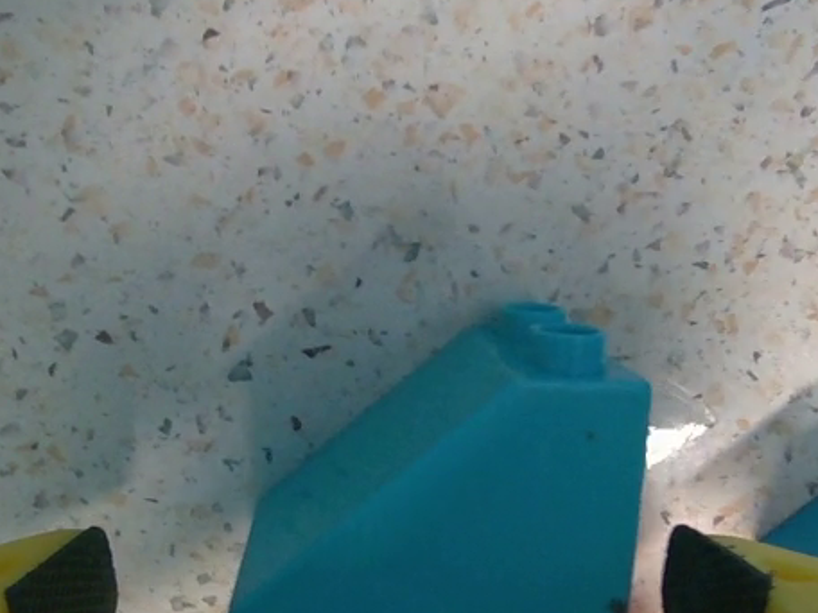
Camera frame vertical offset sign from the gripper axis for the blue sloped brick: Up
